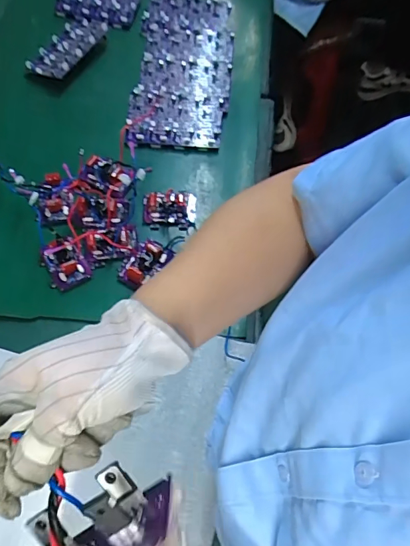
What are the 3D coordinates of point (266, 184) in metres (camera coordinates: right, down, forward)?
(0.049, -0.070, 0.383)

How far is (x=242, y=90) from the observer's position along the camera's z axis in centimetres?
102.2

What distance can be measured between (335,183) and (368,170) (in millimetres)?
24

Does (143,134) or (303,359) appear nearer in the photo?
(303,359)

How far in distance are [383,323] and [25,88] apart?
100.0 cm

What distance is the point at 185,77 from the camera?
100.5cm

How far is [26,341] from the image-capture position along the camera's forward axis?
724 millimetres

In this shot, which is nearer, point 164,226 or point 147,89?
point 164,226

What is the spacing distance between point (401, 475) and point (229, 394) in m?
0.38

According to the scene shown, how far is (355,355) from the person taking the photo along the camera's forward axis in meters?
0.25

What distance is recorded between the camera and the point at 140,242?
0.82m

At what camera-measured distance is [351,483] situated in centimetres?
23.5

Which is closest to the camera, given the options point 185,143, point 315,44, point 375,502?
point 375,502

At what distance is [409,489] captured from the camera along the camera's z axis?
20.5cm

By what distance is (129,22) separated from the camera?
110.5 cm

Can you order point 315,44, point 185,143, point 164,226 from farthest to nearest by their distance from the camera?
point 315,44 → point 185,143 → point 164,226

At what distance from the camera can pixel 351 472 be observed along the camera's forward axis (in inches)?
9.35

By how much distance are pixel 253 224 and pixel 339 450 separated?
174 millimetres

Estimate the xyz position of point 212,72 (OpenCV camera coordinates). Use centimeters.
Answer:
(1.1, -42.1, 101.0)

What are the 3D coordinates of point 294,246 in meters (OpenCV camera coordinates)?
(0.066, -0.019, 0.348)

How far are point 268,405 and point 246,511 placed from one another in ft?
0.29

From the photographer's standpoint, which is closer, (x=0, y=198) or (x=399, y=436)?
(x=399, y=436)

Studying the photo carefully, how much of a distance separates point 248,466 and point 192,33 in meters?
1.01
